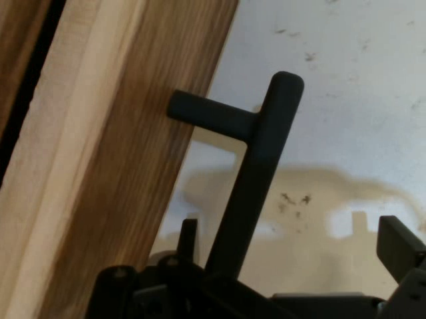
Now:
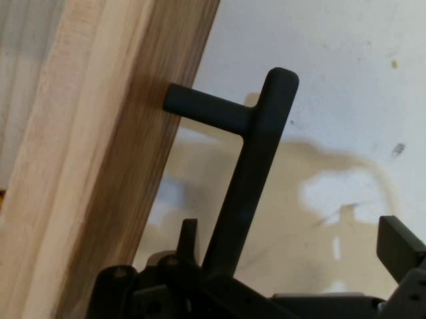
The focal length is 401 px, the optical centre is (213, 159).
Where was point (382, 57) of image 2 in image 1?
out of view
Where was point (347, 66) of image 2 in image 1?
out of view
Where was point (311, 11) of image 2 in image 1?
out of view
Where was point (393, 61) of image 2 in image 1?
out of view
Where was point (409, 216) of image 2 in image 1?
out of view
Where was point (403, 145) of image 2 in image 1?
out of view
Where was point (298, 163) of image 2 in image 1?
out of view
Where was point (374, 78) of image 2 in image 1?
out of view
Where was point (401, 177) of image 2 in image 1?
out of view
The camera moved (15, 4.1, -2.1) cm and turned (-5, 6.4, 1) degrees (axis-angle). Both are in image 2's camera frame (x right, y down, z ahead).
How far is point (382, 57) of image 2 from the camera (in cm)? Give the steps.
Match in image 1: out of view, so can't triangulate
Estimated depth ≈ 24.0 cm
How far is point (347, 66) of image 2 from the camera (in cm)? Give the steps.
Match in image 1: out of view, so can't triangulate
Estimated depth ≈ 24.2 cm
